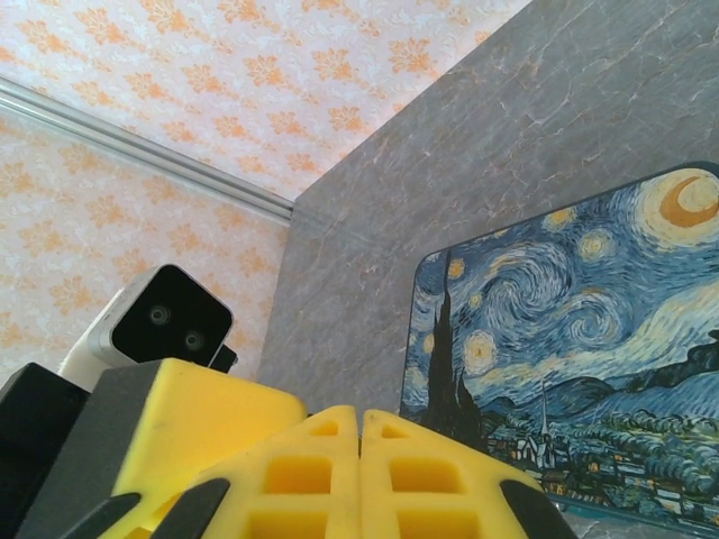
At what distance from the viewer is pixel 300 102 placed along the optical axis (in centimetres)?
60.1

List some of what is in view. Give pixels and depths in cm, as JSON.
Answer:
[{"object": "box", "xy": [584, 372], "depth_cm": 17.6}]

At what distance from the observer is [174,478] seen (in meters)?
0.088

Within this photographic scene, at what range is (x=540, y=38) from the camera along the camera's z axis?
0.377 m

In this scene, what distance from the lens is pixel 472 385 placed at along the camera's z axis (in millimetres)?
222

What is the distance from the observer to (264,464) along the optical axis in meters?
0.069

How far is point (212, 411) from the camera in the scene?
100 millimetres

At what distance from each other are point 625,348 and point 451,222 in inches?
9.71

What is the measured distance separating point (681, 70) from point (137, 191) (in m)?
0.732

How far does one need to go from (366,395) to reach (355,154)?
360 millimetres

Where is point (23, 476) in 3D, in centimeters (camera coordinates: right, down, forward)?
(-9.3, 5.8, 11.9)

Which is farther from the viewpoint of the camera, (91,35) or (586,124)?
(91,35)

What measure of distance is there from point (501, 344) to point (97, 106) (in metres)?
0.712

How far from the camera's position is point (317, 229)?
670 millimetres

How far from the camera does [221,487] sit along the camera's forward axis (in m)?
0.063

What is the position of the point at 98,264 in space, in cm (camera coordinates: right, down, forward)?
(-40.7, -0.2, 66.7)

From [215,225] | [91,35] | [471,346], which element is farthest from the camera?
[215,225]

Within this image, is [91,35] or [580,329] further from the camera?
[91,35]
